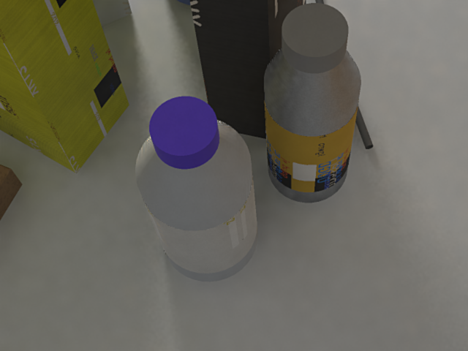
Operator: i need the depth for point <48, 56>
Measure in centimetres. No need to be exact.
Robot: 39 cm
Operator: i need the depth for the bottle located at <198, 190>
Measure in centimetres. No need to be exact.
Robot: 35 cm
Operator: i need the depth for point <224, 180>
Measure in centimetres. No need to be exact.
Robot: 35 cm
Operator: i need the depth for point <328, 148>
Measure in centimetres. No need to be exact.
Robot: 40 cm
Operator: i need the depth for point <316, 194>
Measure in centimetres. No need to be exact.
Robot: 45 cm
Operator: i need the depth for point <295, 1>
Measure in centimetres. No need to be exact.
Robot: 45 cm
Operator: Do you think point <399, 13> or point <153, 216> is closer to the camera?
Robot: Point <153, 216>
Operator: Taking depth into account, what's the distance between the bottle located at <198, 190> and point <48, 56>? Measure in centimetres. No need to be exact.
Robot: 11 cm
